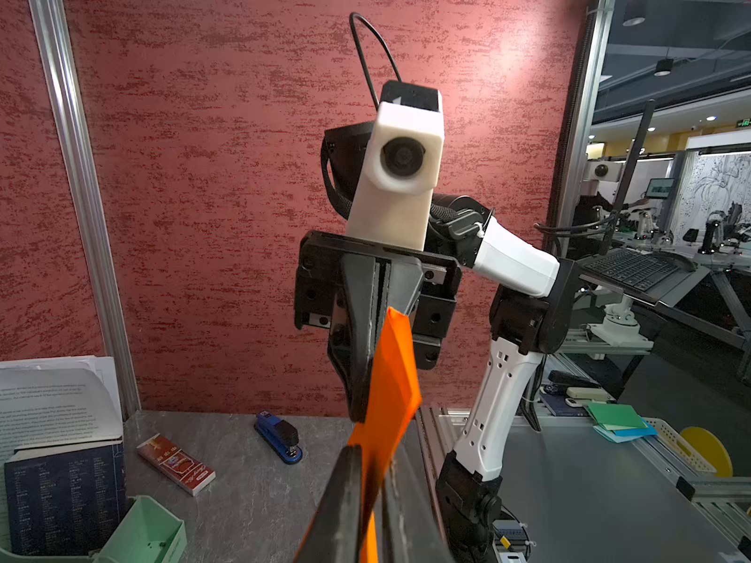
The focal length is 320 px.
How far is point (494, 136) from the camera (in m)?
0.68
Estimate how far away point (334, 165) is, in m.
0.25
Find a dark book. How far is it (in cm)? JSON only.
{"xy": [65, 497], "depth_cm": 44.6}
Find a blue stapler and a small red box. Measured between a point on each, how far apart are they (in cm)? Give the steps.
Blue stapler: pixel (279, 436), depth ≈ 68.9 cm
Small red box: pixel (176, 463), depth ≈ 64.1 cm
Offset in the image plane ≈ 19.7 cm
Depth offset = 68.9 − 64.1 = 4.8 cm
Distance = √(offset in the image plane² + depth offset²) = √(19.7² + 4.8²) = 20.3 cm
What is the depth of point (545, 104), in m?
0.66
